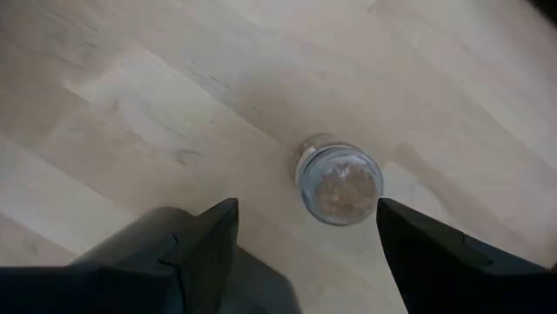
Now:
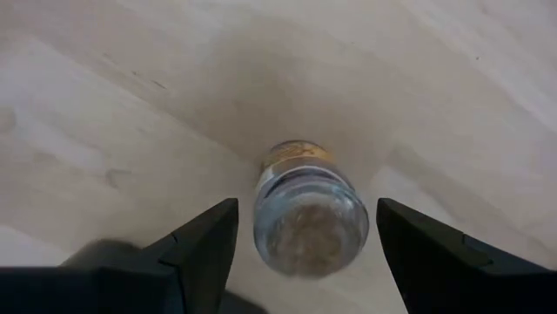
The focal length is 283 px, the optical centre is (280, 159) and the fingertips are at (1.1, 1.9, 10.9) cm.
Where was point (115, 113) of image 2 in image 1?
[192, 106]
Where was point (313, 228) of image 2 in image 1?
[346, 180]
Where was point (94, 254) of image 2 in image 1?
[153, 220]
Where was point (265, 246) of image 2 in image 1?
[310, 196]
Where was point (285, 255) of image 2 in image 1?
[325, 201]
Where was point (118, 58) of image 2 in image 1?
[202, 65]
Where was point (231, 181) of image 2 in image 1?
[273, 164]
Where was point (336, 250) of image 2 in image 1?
[360, 198]
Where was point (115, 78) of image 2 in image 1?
[197, 79]
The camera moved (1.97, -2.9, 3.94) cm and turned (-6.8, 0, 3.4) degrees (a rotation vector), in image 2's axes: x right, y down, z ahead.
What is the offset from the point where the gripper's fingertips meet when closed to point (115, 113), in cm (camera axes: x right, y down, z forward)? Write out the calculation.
In image 1: (192, 106)
Lens distortion: small
Corrected for the turn = (192, 106) rotated by (6.8, 0, -3.4) degrees = (185, 76)
Disparity in x = 185 − 115 = 70 px
Pixels from centre = 185 − 280 = -95 px
Depth = (focal length × move right − pixels from centre × move ahead) ÷ disparity = (283 × 1.97 − (-95) × 3.94) ÷ 70 = (557.51 − (-374.3)) ÷ 70 = 931.81 ÷ 70 = 13.3 cm
Right of the camera ≈ -7.9 cm
Down from the camera ≈ -2.1 cm
From the fingertips = (right, down, depth) − fingertips = (-7.9, -2.1, 13.3) − (1.1, 1.9, 10.9) = (-9.0, -4.0, 2.4) cm
If I closed now, would that point be between the fingertips? no
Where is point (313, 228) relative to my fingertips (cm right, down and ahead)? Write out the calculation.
In image 1: (346, 180)
Lens distortion: small
Corrected for the turn = (346, 180) rotated by (6.8, 0, -3.4) degrees = (346, 142)
Disparity in y = 142 − 228 = -86 px
Pixels from centre = 142 − 159 = -17 px
Depth = (focal length × move down − pixels from centre × move ahead) ÷ disparity = (283 × (-2.9) − (-17) × 3.94) ÷ (-86) = (-820.7 − (-66.98)) ÷ (-86) = -753.72 ÷ (-86) = 8.8 cm
Right of the camera = (x − centre x) × depth ÷ focal length = (313 − 280) × 8.8 ÷ 283 = 1.0 cm
Down from the camera = (y − centre y) × depth ÷ focal length = (228 − 159) × 8.8 ÷ 283 = 2.1 cm
From the fingertips = (right, down, depth) − fingertips = (1.0, 2.1, 8.8) − (1.1, 1.9, 10.9) = (-0.1, 0.2, -2.1) cm
If I closed now, would that point be between the fingertips? yes
